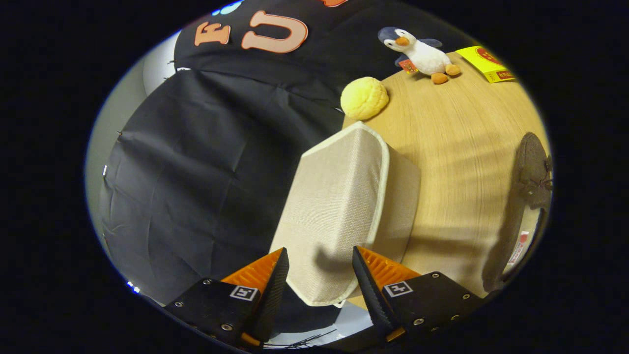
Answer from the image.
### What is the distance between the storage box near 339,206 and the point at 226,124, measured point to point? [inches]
Around 31.2 inches, point to point.

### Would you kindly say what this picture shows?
It shows an open robot gripper facing a beige box on a wooden table, with a plush penguin and a round yellow object further back.

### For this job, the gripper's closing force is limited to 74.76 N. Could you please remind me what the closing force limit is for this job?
The closing force limit for this job is 74.76 N.

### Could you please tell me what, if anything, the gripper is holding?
The gripper does not appear to be holding anything; its jaws are open in front of a beige fabric box.

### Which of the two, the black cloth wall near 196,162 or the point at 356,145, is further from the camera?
I'd go with the black cloth wall near 196,162.

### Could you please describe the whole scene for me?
A wide, round camera view looks over a light wooden table with a beige fabric box, a round yellow object, a plush penguin and a yellow packet on it. Black cloth hangs beside the table, with colourful letters near the top. Two orange and black gripper jaws reach in from the bottom of the view.

